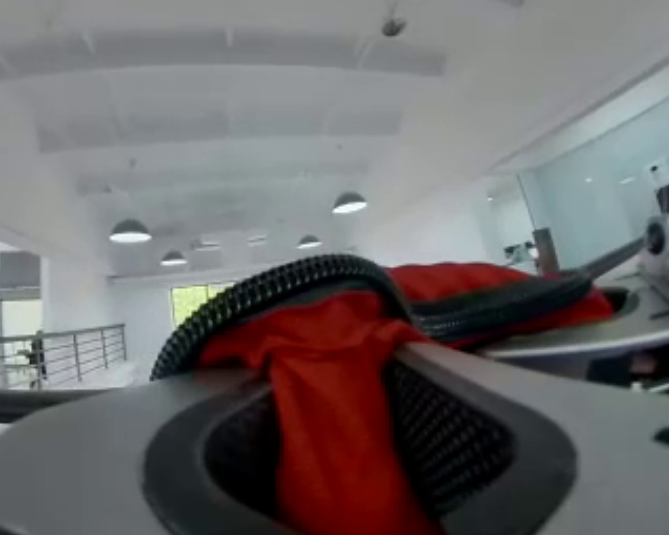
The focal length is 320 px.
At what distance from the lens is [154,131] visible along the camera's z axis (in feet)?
12.529

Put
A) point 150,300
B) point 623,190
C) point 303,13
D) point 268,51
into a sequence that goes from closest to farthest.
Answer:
point 303,13, point 268,51, point 623,190, point 150,300

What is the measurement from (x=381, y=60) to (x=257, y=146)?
2280 mm

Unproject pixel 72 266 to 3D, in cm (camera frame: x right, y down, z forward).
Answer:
(-462.6, 22.5, 486.1)

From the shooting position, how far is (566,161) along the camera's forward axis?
4.009 meters

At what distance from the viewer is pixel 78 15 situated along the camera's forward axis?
5.896ft

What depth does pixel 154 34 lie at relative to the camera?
229.7 centimetres

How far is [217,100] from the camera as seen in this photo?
135.86 inches

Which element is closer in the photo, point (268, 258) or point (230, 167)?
point (230, 167)

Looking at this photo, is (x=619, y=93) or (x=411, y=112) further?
(x=411, y=112)

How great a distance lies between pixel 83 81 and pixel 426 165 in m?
4.652

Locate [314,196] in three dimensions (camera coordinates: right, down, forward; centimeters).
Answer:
(-42.4, -145.1, 648.6)

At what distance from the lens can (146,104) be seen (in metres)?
3.248

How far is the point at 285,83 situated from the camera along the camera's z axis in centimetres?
333.8

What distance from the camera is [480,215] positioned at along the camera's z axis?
4.092m

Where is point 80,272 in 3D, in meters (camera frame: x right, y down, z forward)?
(-4.705, 0.337, 5.183)

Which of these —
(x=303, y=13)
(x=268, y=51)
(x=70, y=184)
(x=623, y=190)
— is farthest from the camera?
(x=70, y=184)

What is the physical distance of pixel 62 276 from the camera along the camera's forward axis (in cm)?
455.7

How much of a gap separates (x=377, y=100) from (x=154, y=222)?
5.023 m

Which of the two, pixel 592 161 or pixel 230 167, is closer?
pixel 592 161

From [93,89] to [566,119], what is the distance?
5085mm

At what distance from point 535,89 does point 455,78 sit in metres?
1.211

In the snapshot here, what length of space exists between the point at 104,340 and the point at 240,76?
5.629m
